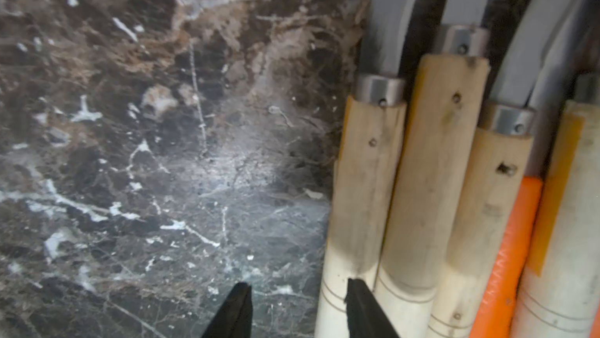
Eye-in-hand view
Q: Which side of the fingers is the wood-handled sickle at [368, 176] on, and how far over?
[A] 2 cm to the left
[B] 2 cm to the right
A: [B] 2 cm to the right
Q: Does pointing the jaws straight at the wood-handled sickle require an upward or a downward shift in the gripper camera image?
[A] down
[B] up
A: [B] up
